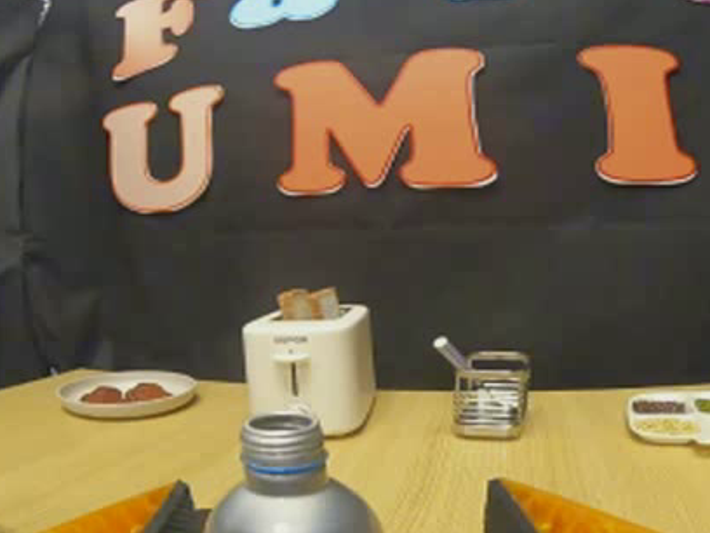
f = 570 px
[INFO] shallower of the white divided tray at [698, 417] and the spot at [221, 9]: the white divided tray at [698, 417]
[INFO] the spot at [221, 9] / the white divided tray at [698, 417] distance: 45 inches
[INFO] closer: the spot at [94, 209] or the spot at [392, 432]: the spot at [392, 432]
[INFO] estimated 3D distance, the spot at [202, 277] to the spot at [354, 382]: 21 inches
[INFO] measured depth of the spot at [456, 330]: 36 inches
